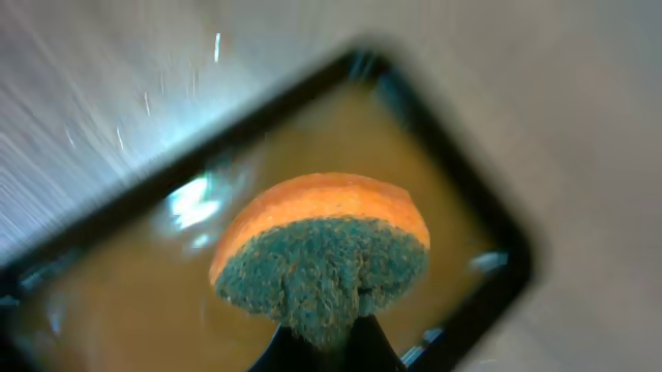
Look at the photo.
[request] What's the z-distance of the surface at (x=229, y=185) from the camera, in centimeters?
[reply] 20.4cm
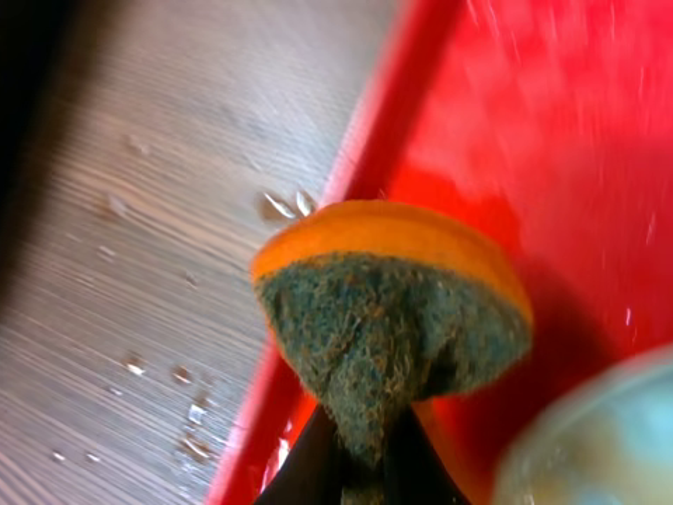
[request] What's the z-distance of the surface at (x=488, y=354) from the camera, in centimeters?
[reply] 8.6cm
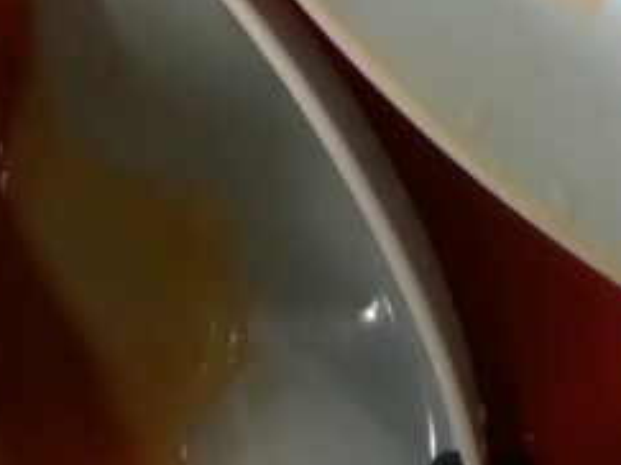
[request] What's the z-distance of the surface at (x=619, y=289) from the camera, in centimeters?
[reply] 8.3cm
